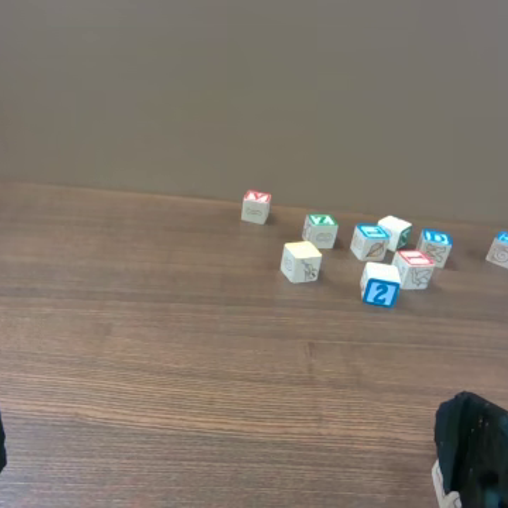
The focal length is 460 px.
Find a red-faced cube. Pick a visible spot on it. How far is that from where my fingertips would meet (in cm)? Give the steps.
Where the fingertips would meet: at (224, 417), depth ≈ 9.5 cm
Red-faced cube: at (414, 263), depth ≈ 46.1 cm
Ahead = object depth − fingertip depth = 46.1 − 9.5 = 36.6 cm
Right of the fingertips ≈ 18.7 cm
Down from the fingertips ≈ -2.6 cm
Total distance = √(ahead² + right² + down²) = √(36.6² + 18.7² + (-2.6)²) = 41.2 cm
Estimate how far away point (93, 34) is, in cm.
52.8
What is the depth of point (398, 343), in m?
0.394
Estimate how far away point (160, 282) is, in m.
0.436
